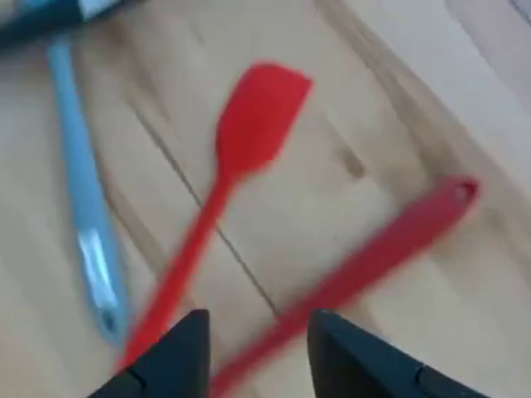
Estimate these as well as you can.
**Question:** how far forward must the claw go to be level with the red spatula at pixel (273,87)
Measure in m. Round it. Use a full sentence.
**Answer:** The axial distance from the jaws to the red spatula at pixel (273,87) is 0.18 metres.

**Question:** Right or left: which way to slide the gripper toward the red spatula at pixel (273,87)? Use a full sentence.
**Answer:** With respect to the fingers, the red spatula at pixel (273,87) is located on the right.

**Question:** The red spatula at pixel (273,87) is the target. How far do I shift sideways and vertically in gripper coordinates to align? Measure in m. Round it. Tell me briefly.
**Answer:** Shift 0.02 metres to the right and 0.05 metres up.

